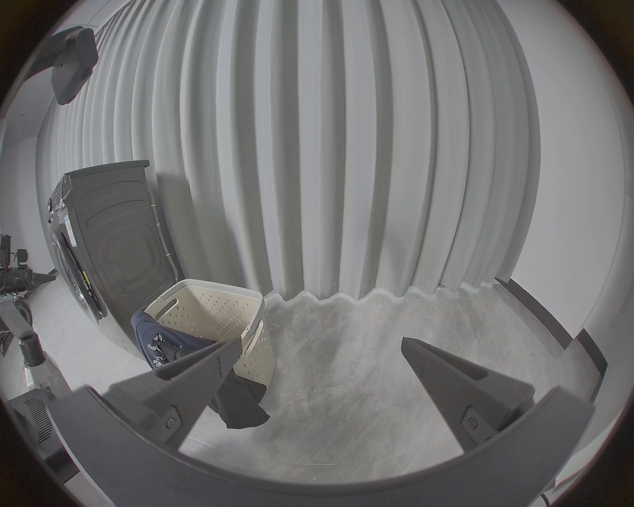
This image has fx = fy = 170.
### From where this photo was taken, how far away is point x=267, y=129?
0.583m

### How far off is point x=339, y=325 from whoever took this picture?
0.799m

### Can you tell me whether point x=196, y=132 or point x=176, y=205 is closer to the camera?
Point x=196, y=132

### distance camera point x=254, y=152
0.668m

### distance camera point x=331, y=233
0.795m

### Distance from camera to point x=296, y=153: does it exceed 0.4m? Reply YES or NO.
YES

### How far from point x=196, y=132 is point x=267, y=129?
0.351m

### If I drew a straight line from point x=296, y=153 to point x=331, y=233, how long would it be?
0.388m

